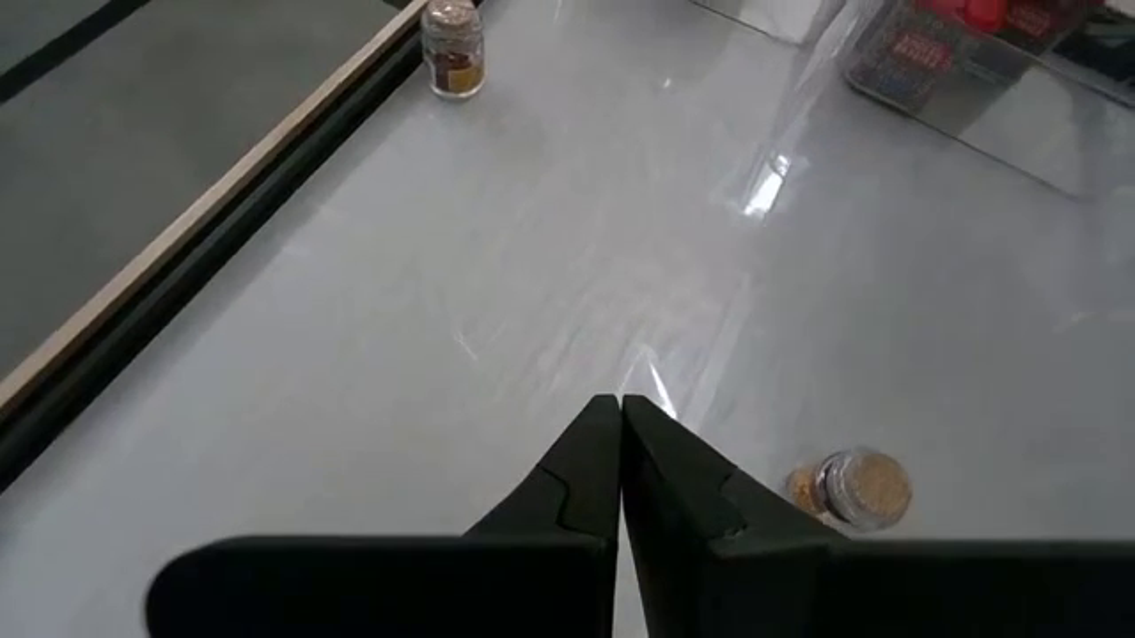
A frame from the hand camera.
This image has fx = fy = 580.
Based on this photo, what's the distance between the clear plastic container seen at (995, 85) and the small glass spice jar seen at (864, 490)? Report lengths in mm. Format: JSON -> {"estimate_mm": 349}
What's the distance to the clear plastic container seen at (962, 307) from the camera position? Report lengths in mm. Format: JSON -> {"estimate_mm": 393}
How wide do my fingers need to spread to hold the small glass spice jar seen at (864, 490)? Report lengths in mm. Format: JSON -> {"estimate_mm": 35}
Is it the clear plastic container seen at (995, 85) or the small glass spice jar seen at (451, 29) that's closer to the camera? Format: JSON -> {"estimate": "small glass spice jar"}
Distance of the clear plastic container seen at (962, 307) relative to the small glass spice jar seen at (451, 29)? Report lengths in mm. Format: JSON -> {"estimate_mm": 390}
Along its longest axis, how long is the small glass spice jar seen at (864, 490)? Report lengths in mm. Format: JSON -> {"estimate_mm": 60}
